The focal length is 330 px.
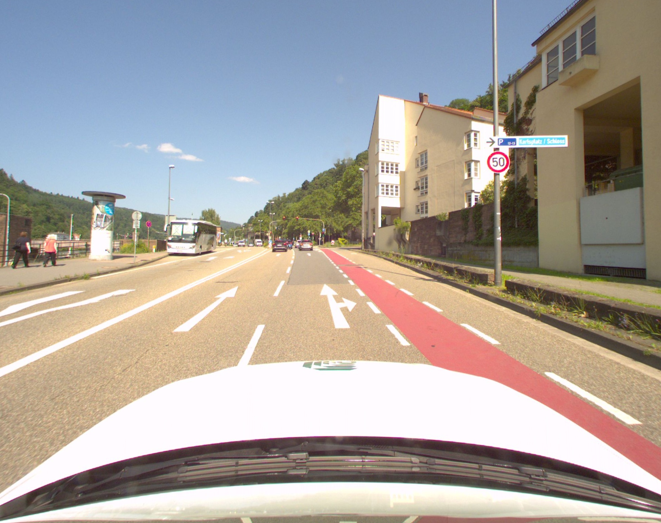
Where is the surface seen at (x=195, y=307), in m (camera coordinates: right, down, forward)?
(-3.02, 1.02, 7.41)

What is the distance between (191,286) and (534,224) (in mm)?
14384

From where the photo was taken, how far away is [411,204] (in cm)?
3929

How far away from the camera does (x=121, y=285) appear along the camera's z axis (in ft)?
37.6

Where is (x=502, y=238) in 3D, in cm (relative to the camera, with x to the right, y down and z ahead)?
(836, -115, 1610)

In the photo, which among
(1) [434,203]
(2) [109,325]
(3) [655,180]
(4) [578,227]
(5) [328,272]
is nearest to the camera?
(2) [109,325]

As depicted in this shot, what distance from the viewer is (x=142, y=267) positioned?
18881 mm

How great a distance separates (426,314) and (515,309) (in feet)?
6.17

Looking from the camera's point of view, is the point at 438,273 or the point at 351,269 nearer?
the point at 438,273

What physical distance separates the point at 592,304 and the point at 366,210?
4026 cm

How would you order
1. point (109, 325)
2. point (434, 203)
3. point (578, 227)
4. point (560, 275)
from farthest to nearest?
1. point (434, 203)
2. point (578, 227)
3. point (560, 275)
4. point (109, 325)

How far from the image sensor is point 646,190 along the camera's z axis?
30.1ft

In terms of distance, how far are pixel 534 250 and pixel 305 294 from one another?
10.3 meters

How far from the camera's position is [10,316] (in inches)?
273

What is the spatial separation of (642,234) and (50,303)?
16050mm

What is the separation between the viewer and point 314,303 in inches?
307

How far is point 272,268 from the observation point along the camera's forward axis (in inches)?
674

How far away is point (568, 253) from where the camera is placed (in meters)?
11.9

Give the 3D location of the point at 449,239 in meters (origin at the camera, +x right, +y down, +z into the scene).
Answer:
(8.13, -1.50, 22.62)

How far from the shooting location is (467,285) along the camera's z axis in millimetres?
9543

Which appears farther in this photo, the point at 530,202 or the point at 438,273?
the point at 530,202

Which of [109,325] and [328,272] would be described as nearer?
[109,325]

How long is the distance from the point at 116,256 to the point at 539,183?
90.3 ft
